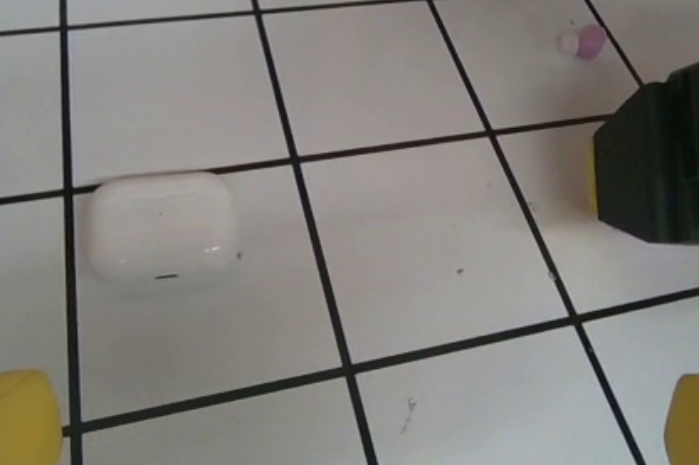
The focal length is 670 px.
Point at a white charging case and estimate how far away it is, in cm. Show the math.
Pixel: (163, 229)
Edge pixels: (83, 236), (237, 221)
Span in the image = √((237 - 83)² + (236 - 221)²) = 155 px
Actual span ≈ 6.1 cm
Distance from the camera = focal length · actual span / span in the image = 670 · 6.1 / 155 = 26.4 cm
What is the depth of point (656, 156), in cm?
24.1
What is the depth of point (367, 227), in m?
0.29
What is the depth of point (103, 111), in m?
0.31
